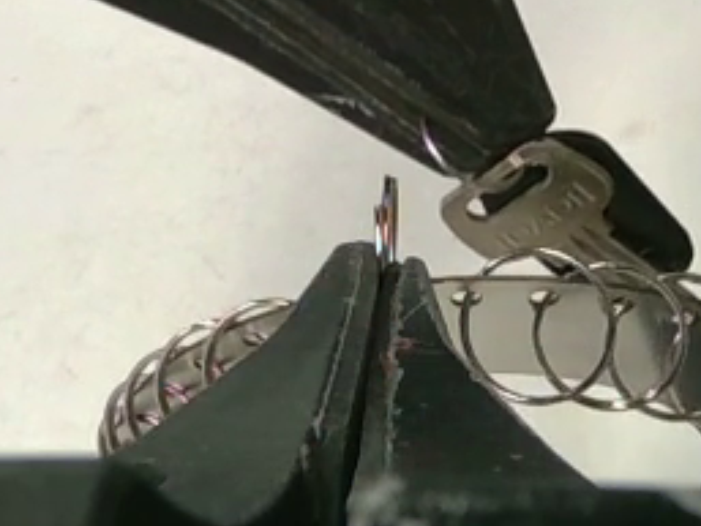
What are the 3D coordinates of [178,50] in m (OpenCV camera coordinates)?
(-0.121, -0.151, 0.757)

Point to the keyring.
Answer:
[636,342]

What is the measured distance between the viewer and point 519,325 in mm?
158

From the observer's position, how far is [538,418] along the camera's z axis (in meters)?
0.471

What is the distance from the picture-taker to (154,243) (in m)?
0.654

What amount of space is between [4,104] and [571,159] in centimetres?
74.0

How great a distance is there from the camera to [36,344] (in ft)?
2.144

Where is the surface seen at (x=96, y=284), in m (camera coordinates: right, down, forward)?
(-0.151, 0.012, 0.658)

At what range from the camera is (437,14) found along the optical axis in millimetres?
149

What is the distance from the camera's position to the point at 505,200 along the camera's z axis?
0.158m

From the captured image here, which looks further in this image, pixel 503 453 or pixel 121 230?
pixel 121 230

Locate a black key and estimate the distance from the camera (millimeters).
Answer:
(639, 211), 161 millimeters

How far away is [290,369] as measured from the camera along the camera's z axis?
0.334ft

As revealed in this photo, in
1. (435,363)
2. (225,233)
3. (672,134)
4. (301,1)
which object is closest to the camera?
(435,363)

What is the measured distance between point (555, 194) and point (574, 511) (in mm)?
127

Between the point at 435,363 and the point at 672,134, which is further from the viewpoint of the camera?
the point at 672,134

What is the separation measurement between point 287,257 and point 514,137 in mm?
447

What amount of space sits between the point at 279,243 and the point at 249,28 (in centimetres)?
45.0

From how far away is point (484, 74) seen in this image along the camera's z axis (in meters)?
0.150
